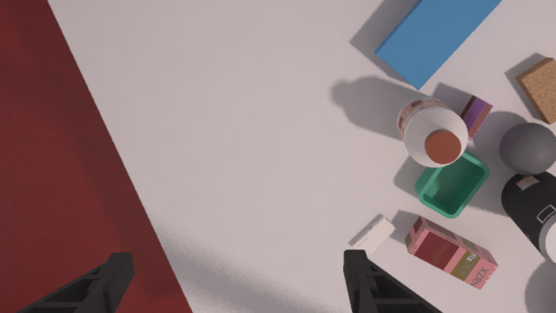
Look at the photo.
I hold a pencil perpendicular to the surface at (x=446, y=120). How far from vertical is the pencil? 56 degrees
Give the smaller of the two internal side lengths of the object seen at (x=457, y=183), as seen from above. 4.2 cm
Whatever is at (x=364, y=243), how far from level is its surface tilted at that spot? 1 degree
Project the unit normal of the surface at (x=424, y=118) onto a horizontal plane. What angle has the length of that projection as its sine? 57 degrees
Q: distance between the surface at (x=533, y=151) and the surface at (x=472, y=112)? 7.1 cm
